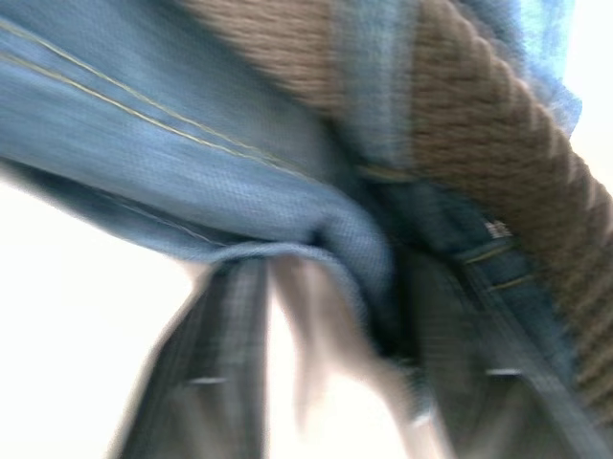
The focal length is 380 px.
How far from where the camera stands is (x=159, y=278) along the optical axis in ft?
0.288

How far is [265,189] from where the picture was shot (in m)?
0.084

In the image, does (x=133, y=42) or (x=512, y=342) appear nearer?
(x=512, y=342)

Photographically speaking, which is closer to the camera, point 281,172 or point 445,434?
point 445,434

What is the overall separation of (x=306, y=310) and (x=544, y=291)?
0.052 meters

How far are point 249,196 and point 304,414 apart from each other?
0.056 meters

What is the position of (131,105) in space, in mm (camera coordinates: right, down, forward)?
(-39, -27, 84)

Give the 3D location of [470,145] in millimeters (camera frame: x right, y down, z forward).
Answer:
(32, -16, 72)

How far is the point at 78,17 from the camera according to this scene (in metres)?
0.082

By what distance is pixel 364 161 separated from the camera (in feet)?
0.288

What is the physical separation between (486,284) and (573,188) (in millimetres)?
25

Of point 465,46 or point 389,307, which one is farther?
point 389,307

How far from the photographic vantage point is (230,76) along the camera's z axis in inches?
3.53

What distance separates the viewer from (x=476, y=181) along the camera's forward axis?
2.96 inches

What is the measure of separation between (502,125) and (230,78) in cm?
6.1

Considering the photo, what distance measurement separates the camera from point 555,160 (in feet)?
0.212

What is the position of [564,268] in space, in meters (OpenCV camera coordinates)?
(0.049, 0.008, 0.070)

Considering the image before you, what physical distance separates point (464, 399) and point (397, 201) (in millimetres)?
44

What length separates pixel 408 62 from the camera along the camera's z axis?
7.0 centimetres

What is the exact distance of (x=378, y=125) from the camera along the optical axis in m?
0.080
